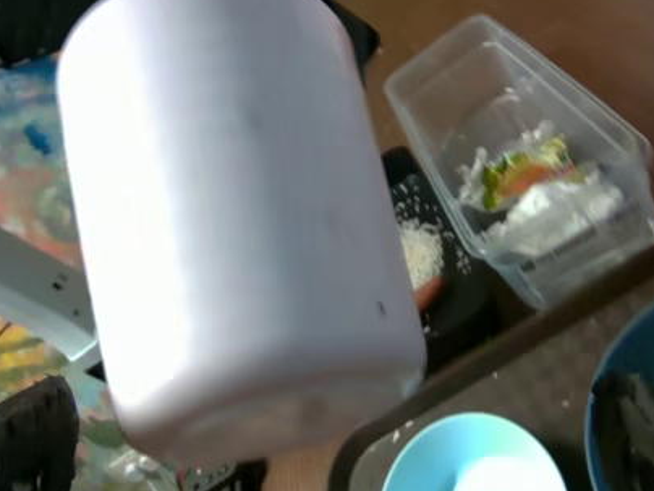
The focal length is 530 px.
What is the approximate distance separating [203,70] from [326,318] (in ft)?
0.167

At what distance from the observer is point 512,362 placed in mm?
400

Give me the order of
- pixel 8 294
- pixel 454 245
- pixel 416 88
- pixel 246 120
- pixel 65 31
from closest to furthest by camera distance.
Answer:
pixel 246 120 < pixel 65 31 < pixel 8 294 < pixel 454 245 < pixel 416 88

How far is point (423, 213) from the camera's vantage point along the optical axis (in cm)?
56.7

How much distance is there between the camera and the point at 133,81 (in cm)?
9.8

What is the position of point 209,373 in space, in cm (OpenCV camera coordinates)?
(-1.8, 2.0, 8.1)

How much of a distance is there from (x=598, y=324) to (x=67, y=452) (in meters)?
0.371

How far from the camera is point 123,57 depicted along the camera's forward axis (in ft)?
0.328

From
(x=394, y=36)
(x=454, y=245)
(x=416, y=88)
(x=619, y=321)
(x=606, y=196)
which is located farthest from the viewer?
(x=394, y=36)

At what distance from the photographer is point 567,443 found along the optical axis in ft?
1.124

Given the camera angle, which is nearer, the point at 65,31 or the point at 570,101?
the point at 65,31

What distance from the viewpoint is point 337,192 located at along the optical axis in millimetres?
98

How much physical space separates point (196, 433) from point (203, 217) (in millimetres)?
37

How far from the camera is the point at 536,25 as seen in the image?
0.660 m

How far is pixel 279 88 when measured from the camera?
10.0 centimetres

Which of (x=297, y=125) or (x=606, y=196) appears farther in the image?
(x=606, y=196)

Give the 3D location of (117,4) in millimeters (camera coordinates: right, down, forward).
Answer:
(-43, -49, 105)

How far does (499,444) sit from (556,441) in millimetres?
39

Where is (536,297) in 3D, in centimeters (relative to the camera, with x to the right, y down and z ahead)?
(15.7, 3.8, 39.5)

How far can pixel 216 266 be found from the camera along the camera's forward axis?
87 millimetres

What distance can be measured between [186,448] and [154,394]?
0.055 ft

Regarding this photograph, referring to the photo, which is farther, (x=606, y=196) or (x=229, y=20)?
(x=606, y=196)

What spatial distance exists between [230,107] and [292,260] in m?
0.030
